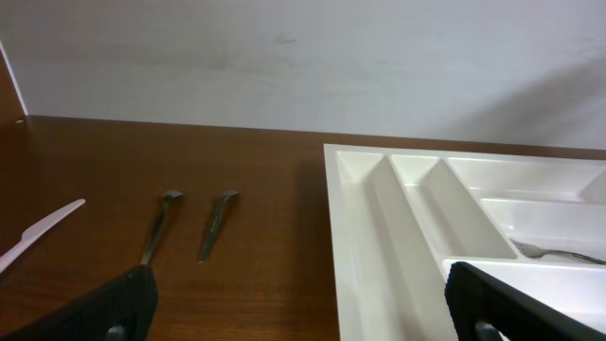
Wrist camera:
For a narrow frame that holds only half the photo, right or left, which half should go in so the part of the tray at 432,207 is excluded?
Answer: left
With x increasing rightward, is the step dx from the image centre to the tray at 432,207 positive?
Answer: yes
